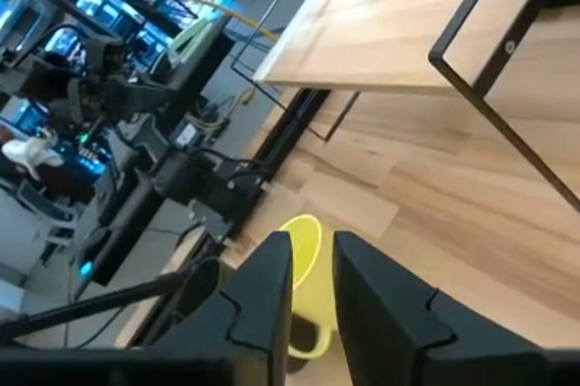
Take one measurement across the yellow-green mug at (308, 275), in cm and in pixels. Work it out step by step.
Actual span ≈ 13.0 cm
Edge pixels: (304, 215), (315, 357)
Span in pixels = √((315 - 304)² + (357 - 215)²) = 142 px
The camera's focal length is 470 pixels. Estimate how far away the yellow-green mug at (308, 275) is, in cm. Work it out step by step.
Distance from the camera = focal length · actual span / span in pixels = 470 · 13.0 / 142 = 43.0 cm
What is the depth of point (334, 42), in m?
0.498
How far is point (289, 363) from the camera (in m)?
0.491
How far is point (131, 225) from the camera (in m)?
1.122
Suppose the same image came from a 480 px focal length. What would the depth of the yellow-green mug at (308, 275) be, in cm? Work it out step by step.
Distance from the camera = focal length · actual span / span in pixels = 480 · 13.0 / 142 = 43.9 cm
